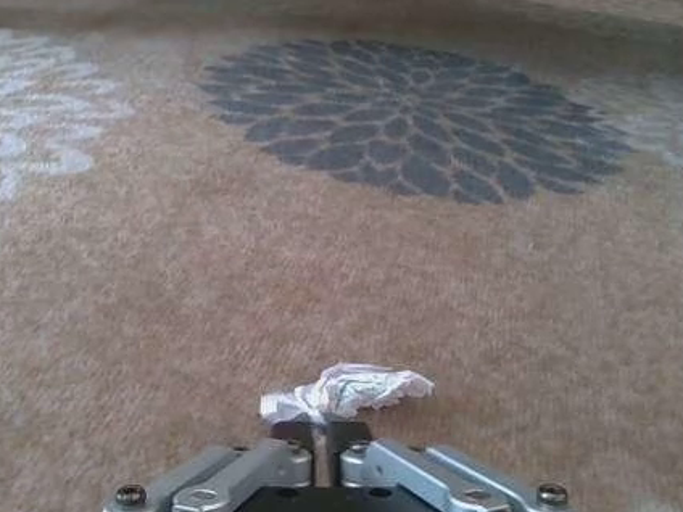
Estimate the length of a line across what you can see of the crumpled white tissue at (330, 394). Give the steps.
True span ≈ 6.7 cm
Endpoints: (260, 414), (412, 372)
Span in the image = sqrt((412 - 260)^2 + (414 - 372)^2) = 158 px
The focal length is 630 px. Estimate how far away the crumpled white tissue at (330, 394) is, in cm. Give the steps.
Depth = focal length * true span / span in the image = 630 * 6.7 / 158 = 26.7 cm
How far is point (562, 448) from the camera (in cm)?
25.9
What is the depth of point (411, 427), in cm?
25.9
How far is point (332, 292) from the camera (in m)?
0.331
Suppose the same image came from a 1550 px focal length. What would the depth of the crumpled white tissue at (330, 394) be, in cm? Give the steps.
Depth = focal length * true span / span in the image = 1550 * 6.7 / 158 = 65.7 cm
